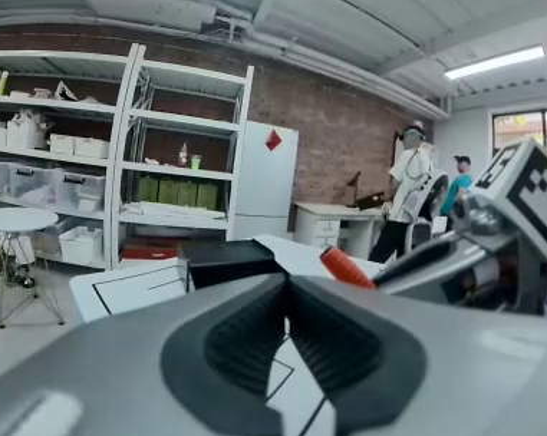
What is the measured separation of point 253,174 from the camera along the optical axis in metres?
1.939

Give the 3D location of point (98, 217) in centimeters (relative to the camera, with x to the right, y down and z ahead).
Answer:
(-142.6, 5.6, 153.0)

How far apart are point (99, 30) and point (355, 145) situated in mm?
3784

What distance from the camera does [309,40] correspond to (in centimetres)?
225.0

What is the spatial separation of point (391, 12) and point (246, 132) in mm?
2064

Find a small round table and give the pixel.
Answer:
(16, 221)

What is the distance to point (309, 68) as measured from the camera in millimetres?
2297

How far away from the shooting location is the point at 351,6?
57.27 inches

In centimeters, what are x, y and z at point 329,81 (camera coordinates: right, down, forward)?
(80.7, -193.4, 261.8)

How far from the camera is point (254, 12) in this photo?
1.782 m

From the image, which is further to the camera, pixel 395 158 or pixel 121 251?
pixel 395 158

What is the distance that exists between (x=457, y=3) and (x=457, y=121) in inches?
111.68

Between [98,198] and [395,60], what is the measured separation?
152.02 inches

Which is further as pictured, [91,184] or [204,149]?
[204,149]

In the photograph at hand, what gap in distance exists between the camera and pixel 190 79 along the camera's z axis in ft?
5.532

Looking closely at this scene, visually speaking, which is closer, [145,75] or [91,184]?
[91,184]

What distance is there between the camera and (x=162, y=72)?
5.027 feet

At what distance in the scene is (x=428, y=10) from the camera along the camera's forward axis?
1.256m
